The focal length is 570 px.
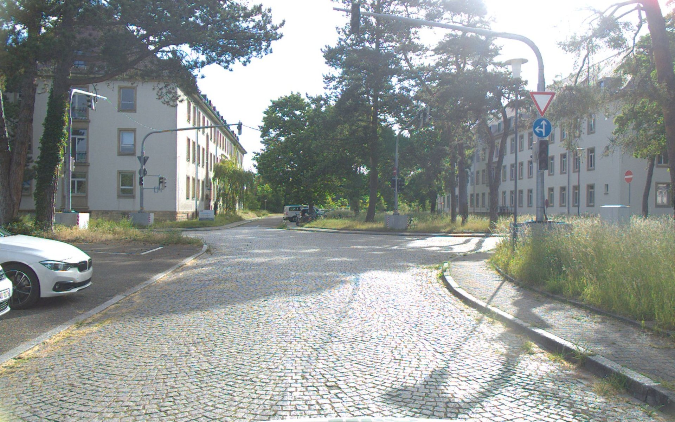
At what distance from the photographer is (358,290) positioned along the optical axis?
10.9 metres

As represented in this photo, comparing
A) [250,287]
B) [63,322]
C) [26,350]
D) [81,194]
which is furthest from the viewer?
[81,194]

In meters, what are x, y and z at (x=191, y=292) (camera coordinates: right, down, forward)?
(-2.80, 1.49, 10.52)

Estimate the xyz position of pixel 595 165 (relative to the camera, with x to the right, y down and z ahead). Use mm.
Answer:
(25207, -4033, 56663)

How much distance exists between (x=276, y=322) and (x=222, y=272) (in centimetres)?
685

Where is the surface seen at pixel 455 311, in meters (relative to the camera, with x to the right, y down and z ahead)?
(1.81, 1.59, 9.14)

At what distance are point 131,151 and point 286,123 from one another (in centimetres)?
1547

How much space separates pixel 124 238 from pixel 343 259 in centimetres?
953

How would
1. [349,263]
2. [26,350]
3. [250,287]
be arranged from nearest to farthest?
[26,350] < [250,287] < [349,263]

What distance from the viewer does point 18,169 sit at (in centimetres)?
2113

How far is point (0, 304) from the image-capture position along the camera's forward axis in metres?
6.75

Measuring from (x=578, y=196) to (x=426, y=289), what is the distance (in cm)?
5422

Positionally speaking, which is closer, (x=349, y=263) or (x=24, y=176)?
(x=349, y=263)

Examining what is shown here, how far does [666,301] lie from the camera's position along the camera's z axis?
7136 millimetres

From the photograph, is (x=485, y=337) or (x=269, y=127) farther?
(x=269, y=127)

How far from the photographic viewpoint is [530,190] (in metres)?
73.1

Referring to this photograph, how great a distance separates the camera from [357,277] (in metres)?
13.1

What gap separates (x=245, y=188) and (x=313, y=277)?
59.5 metres

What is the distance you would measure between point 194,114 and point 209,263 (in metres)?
44.3

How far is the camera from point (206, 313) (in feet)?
28.0

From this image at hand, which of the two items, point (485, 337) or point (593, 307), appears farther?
point (593, 307)

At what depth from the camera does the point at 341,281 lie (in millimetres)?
12142

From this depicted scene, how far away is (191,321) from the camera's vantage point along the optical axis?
7.75 m
